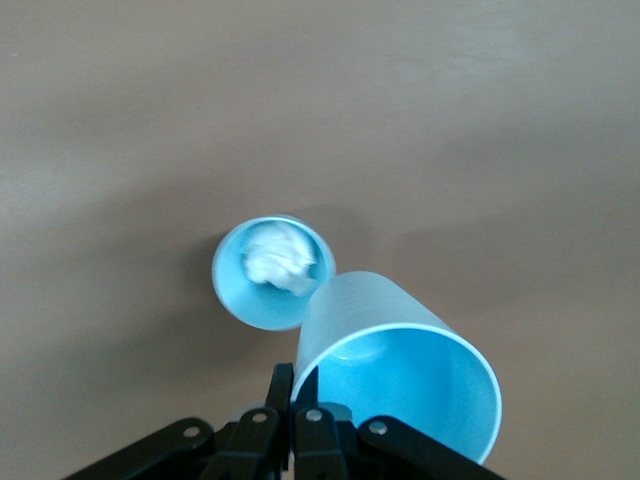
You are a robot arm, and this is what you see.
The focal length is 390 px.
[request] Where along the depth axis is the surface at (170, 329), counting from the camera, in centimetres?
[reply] 34.3 cm.
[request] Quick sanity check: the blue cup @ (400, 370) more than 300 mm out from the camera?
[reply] No.
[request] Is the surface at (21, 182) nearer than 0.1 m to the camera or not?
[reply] No.
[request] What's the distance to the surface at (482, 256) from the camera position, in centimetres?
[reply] 33.0 cm.
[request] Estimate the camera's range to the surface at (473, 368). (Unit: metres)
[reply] 0.146 m.
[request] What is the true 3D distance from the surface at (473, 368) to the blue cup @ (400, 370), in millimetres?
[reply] 54 mm.
